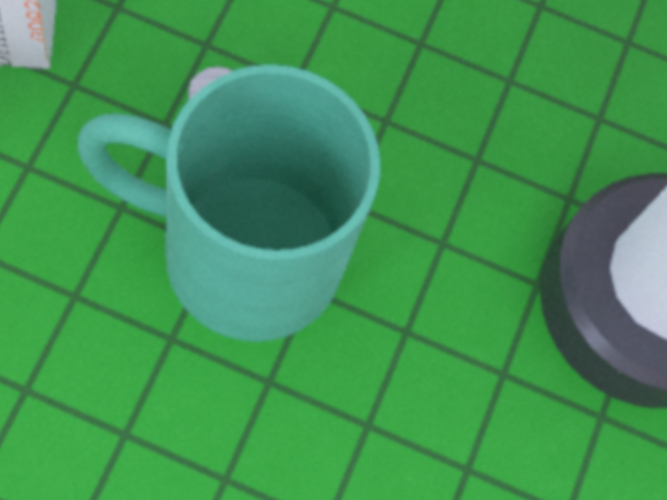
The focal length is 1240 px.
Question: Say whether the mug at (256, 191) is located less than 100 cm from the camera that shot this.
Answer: Yes

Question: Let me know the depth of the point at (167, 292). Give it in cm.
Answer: Roughly 49 cm

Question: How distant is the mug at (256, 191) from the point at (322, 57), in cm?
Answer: Roughly 7 cm

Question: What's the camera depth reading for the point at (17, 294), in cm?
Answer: Roughly 48 cm

